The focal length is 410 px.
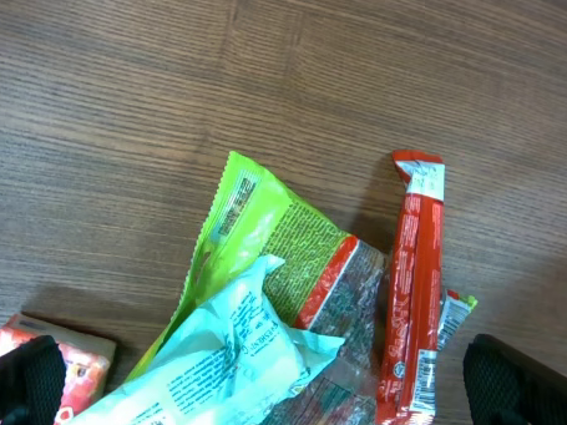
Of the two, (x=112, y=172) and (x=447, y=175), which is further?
(x=447, y=175)

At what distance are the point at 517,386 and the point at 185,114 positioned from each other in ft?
0.605

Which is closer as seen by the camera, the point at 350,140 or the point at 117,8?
the point at 117,8

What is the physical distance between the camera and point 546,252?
28.1 centimetres

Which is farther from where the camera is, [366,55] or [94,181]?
[366,55]

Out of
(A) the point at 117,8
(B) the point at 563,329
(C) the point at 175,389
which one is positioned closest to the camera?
(C) the point at 175,389

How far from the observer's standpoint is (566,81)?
0.271 m

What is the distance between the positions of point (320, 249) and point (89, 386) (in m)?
0.131

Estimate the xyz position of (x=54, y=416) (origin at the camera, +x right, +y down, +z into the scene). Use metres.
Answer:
(-0.052, 0.047, 0.089)

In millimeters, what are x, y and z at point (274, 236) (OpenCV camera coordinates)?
(-5, 12, 212)

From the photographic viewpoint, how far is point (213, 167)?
21.7 cm

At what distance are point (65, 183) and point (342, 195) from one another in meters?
0.149

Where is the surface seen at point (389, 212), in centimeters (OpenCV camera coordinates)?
(6.3, 0.0, 24.7)

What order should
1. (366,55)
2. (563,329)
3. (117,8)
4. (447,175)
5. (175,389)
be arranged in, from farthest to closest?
(563,329) > (447,175) > (366,55) > (117,8) > (175,389)

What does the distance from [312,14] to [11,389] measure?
0.217 metres

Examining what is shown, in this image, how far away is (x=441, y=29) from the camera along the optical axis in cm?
24.4

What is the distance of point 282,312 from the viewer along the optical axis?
0.726ft

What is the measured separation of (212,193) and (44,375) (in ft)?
0.465

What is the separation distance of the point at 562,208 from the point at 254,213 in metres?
0.216

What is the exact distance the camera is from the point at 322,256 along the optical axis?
220mm

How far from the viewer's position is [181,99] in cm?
20.9

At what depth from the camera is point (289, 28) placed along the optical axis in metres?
0.220

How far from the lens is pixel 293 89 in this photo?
0.224m
